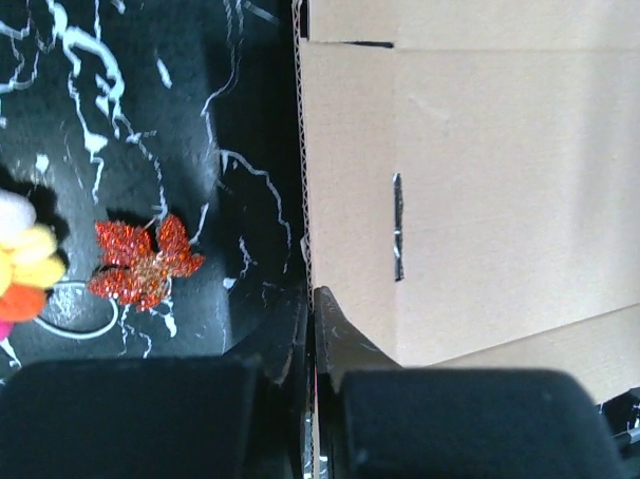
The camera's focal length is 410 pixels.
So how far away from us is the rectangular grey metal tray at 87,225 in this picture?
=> The camera can't see the rectangular grey metal tray from here.
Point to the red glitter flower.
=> 140,263
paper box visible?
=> yes
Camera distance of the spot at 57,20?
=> The spot at 57,20 lies at roughly 0.149 m from the camera.
